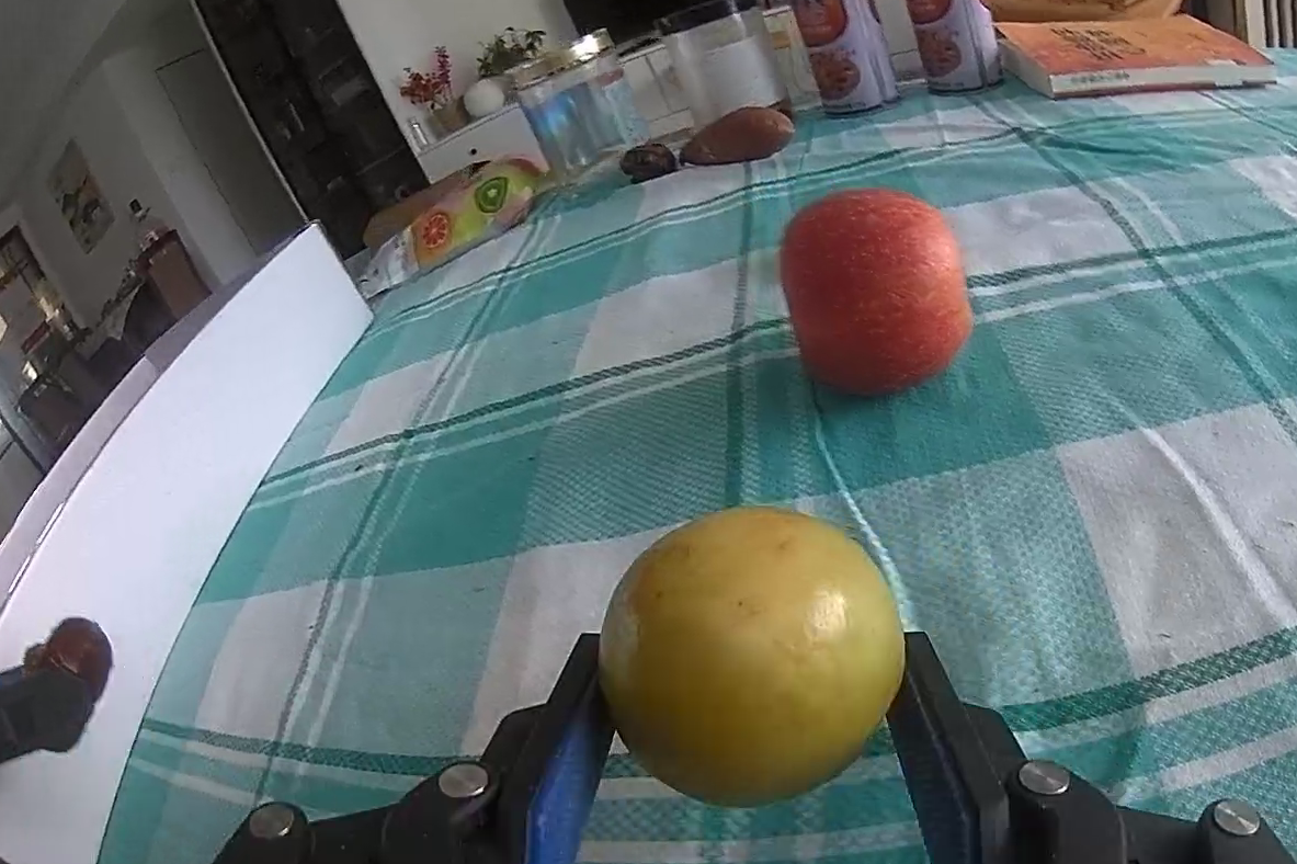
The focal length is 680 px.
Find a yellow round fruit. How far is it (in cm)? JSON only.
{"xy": [753, 635], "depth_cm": 8.5}
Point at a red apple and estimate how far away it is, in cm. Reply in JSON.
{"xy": [869, 259], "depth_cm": 18.4}
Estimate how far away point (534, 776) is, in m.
0.079
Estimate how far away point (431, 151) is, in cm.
262.7
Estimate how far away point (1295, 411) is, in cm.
15.9
